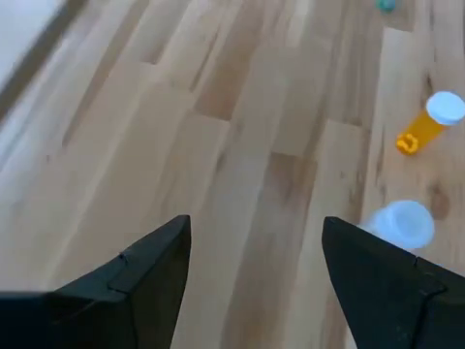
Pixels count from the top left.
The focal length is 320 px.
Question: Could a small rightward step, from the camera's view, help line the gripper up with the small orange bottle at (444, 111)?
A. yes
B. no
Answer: A. yes

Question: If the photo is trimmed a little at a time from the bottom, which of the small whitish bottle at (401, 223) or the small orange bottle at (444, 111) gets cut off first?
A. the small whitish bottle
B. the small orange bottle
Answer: A. the small whitish bottle

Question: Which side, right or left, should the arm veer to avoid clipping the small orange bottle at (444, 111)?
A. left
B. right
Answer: A. left

